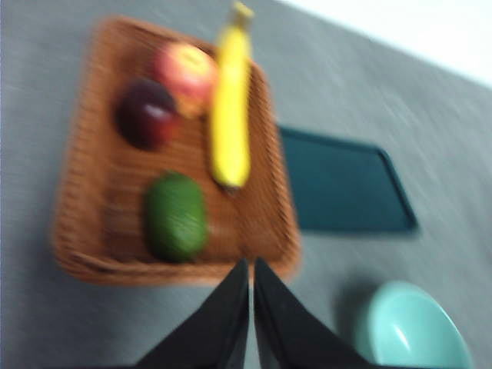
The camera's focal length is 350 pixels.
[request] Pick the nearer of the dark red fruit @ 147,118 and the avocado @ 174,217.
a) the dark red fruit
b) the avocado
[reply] b) the avocado
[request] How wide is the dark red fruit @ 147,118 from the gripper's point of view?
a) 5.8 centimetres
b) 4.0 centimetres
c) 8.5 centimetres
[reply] a) 5.8 centimetres
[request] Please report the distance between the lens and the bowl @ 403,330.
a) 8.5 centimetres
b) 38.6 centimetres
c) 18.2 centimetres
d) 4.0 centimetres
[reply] b) 38.6 centimetres
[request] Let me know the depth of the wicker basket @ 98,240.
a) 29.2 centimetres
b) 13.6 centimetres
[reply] a) 29.2 centimetres
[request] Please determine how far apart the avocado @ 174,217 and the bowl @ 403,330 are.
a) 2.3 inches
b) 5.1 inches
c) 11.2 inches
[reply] c) 11.2 inches
